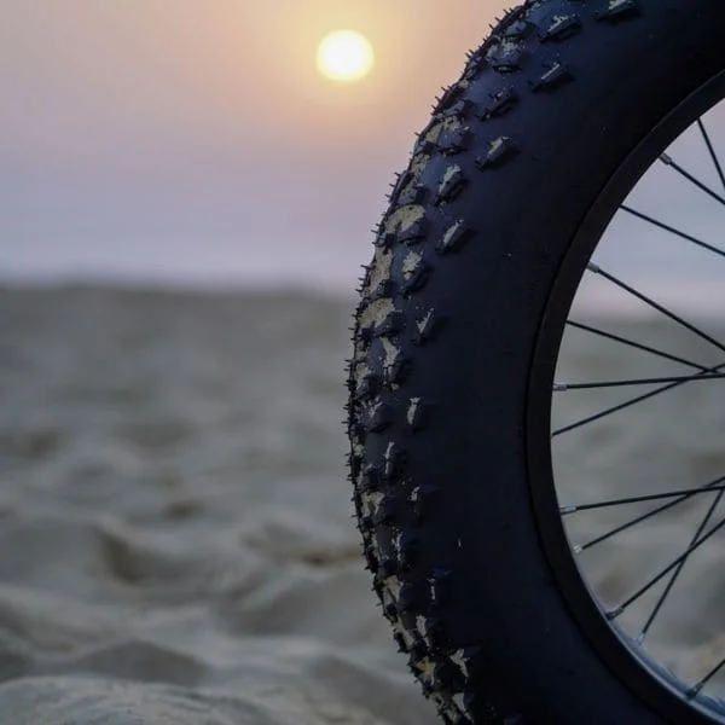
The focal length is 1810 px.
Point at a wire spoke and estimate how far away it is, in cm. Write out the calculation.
Location: (625, 405)
Endpoints: (551, 435), (724, 364)
Size in pixels = sqrt((724 - 551)**2 + (435 - 364)**2) = 187 px
Real size ~ 10.3 cm
Distance = focal length * real size / size in pixels = 1810 * 10.3 / 187 = 99.7 cm
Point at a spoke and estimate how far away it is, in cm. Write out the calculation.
Location: (634, 344)
Endpoints: (567, 320), (706, 369)
Size in pixels = sqrt((706 - 567)**2 + (369 - 320)**2) = 147 px
Real size ~ 8.1 cm
Distance = focal length * real size / size in pixels = 1810 * 8.1 / 147 = 99.7 cm
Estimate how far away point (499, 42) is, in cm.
95.9
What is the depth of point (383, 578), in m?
0.967
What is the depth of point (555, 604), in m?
0.929
